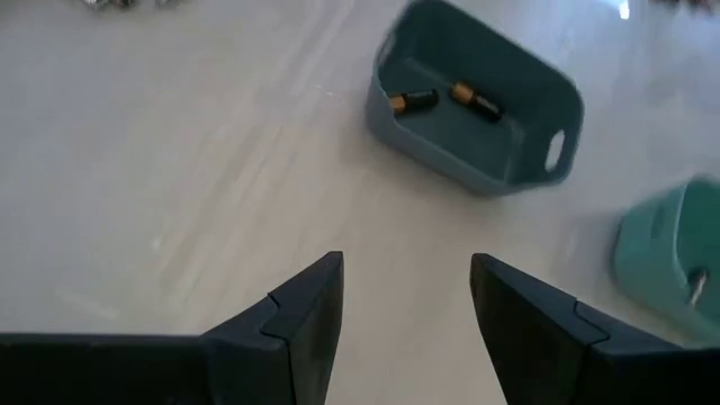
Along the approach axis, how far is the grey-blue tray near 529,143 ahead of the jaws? Close to 21cm.
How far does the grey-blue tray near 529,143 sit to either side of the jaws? 13cm to the right, roughly.
